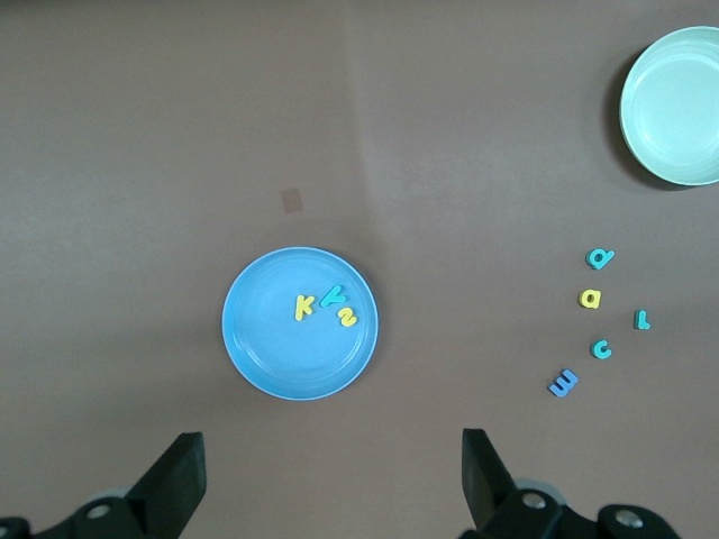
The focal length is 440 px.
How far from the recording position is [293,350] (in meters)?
0.57

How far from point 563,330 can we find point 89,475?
671mm

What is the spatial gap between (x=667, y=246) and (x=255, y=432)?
612mm

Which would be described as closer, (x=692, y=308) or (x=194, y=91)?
(x=194, y=91)

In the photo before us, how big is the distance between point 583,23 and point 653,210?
26.3 cm

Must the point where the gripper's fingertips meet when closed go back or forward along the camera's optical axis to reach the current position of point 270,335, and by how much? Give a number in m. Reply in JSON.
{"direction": "forward", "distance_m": 0.405}

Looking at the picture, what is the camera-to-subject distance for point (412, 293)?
1.899 ft

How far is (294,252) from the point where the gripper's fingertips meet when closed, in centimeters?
40.3

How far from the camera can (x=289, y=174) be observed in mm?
562

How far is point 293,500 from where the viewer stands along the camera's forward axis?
0.59 m

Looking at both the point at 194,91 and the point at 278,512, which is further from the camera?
the point at 278,512

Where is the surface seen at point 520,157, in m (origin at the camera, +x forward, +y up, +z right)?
(0.570, 0.153, 0.207)

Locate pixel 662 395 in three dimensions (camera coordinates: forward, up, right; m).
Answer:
(0.600, -0.169, 0.416)

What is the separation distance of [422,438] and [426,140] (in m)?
0.40

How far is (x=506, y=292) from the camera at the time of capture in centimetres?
58.3

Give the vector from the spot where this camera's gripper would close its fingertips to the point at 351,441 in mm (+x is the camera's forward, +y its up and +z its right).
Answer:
(426, -166, -6)

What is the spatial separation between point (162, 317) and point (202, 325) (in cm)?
5.4

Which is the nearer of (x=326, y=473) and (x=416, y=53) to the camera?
(x=416, y=53)

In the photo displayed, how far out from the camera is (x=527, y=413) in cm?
59.6

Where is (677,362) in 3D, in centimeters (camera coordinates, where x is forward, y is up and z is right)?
(59.7, -12.2, 43.6)

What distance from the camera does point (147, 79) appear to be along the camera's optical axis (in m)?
0.55

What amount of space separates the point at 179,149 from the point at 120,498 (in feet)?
1.73

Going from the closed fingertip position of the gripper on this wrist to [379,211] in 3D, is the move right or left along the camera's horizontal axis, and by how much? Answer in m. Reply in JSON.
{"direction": "right", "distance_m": 0.031}

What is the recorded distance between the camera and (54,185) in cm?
55.4

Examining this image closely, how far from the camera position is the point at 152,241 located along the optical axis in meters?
0.56
